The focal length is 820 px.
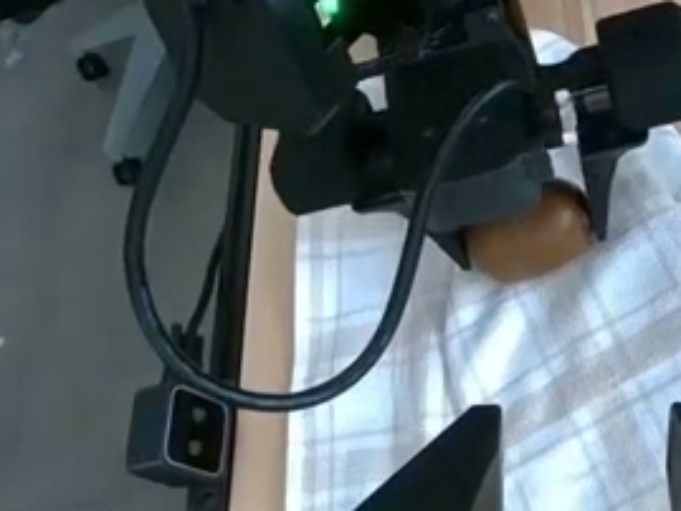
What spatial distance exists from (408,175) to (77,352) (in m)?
1.63

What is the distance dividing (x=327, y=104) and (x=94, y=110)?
2.01 meters

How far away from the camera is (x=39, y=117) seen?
2.25 m

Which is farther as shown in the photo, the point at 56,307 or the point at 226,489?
the point at 56,307

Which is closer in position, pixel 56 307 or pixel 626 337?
pixel 626 337

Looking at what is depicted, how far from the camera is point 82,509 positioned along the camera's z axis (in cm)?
160.8

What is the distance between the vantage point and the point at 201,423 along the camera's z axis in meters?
0.46

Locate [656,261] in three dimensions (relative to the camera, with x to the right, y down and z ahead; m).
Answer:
(0.149, 0.002, 0.367)

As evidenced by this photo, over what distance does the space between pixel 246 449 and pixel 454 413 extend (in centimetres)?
12.8

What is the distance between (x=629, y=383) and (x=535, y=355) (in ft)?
0.16

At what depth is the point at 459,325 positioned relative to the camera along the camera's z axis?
16.42 inches

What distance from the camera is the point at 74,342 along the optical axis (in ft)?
5.96

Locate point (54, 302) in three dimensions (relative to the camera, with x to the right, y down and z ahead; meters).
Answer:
(-0.589, 0.104, 1.904)

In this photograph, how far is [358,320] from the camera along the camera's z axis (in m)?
0.47

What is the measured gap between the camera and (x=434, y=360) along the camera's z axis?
0.42 m

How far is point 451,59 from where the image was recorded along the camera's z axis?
270mm

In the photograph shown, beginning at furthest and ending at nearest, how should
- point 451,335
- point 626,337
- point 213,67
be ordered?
point 451,335 > point 626,337 > point 213,67

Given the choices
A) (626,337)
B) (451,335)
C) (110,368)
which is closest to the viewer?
(626,337)

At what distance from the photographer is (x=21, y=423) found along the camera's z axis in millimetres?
1787

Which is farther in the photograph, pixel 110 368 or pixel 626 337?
pixel 110 368

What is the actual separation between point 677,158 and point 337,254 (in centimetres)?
19.8

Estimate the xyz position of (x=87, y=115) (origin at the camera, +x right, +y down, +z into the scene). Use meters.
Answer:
(-0.584, -0.332, 2.153)

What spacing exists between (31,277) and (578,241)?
177.8cm
